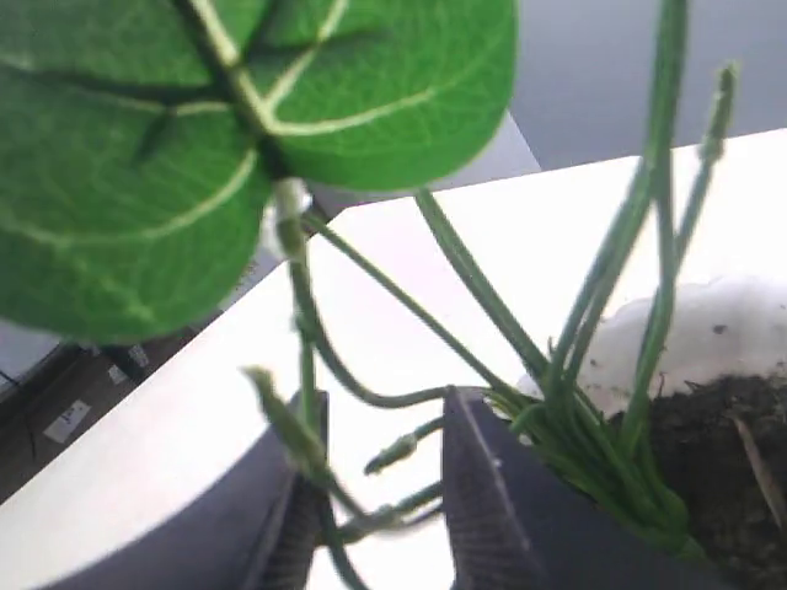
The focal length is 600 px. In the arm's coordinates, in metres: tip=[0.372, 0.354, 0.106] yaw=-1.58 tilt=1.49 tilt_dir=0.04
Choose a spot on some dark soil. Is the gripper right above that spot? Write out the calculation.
Dark soil: at (726, 467)
Where the gripper would land: below the picture
Gap right in the picture ≈ 0.056 m
Gap up in the picture ≈ 0.033 m
Picture right, in the arm's axes = (cos(yaw), sin(yaw)) = (cos(-1.58), sin(-1.58)) = (-0.009, -1.000)
Picture up, in the arm's axes = (-sin(yaw), cos(yaw)) = (1.000, -0.009)
Move = gap right × picture right + gap up × picture up = 0.056 × (-0.009, -1.000) + 0.033 × (1.000, -0.009) = (0.032, -0.056) m
Target = tip + move = (0.372, 0.354) + (0.032, -0.056) = (0.404, 0.298) m
Length of the move = √(0.032² + (-0.056)²) = 0.064 m
Lined up (within 0.02 m)? 0.064 ≥ 0.02, so no
